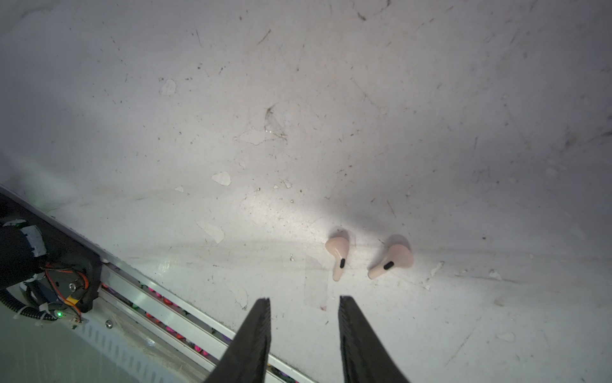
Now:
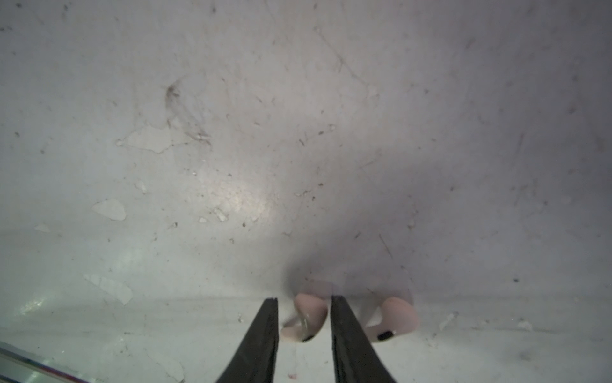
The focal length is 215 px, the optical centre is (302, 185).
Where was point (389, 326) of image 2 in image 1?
[391, 259]
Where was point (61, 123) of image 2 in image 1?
[205, 127]
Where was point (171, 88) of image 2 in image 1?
[269, 109]
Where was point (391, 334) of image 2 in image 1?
[393, 264]
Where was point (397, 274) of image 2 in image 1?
[399, 230]
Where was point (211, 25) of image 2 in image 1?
[295, 77]
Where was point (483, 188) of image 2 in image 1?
[454, 171]
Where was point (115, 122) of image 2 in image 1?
[235, 127]
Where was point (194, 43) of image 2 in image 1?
[285, 86]
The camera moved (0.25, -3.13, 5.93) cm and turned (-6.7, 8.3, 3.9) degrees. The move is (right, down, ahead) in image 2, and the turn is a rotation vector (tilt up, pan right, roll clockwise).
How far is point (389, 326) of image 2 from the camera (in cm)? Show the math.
Match in image 1: (391, 259)
Lens distortion: small, but non-square pixels can throw off triangulation
Estimated depth ≈ 9.0 cm
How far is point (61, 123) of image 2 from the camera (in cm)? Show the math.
Match in image 1: (205, 127)
Lens distortion: small
With the camera's turn undone = (205, 127) rotated by (6.7, -8.3, -3.9) degrees = (154, 102)
Parallax in x = 154 - 61 = 93 px
Pixels from centre = 154 - 302 = -148 px
Depth = (focal length · move right - pixels from centre · move ahead) / parallax = (215 · 0.25 - (-148) · 5.93) / 93 = (53.75 - (-877.64)) / 93 = 931.39 / 93 = 10.0 cm
